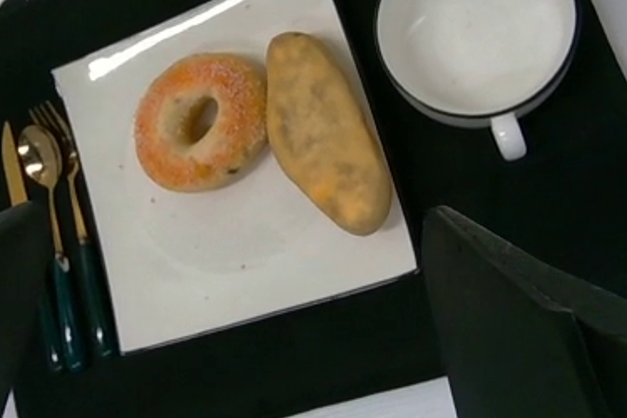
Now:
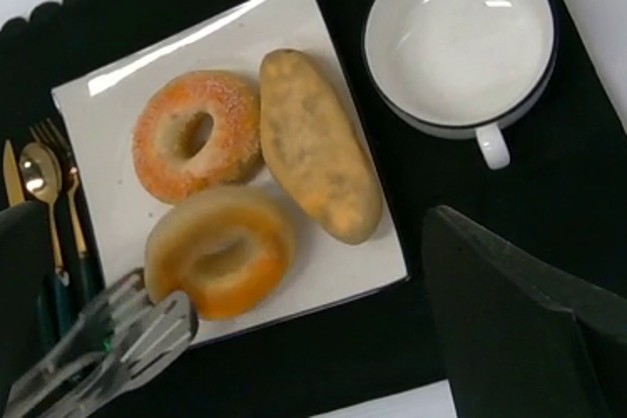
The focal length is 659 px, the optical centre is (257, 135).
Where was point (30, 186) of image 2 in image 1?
[30, 170]
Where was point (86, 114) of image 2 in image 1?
[86, 97]
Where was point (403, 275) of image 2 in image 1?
[412, 267]
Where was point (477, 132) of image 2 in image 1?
[492, 122]
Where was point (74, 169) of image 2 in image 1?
[74, 153]
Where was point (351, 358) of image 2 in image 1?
[357, 351]
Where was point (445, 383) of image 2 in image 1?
[445, 381]
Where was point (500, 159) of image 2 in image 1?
[516, 150]
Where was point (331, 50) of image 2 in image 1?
[341, 34]
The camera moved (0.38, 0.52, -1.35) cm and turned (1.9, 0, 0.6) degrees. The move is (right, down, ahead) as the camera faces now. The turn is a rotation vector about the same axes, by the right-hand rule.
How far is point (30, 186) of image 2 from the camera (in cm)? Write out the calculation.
Match in image 1: (30, 170)
Lens distortion: small
Without the rotation = (30, 170) rotated by (-1.9, 0, -0.6) degrees = (30, 194)
Parallax in y = 194 − 186 = 8 px, too small to triangulate
Depth by eye ≈ 50.6 cm
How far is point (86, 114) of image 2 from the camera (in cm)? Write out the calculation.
Match in image 1: (86, 97)
Lens distortion: small
Without the rotation = (86, 97) rotated by (-1.9, 0, -0.6) degrees = (86, 121)
Parallax in y = 121 − 114 = 7 px, too small to triangulate
Depth by eye ≈ 49.0 cm
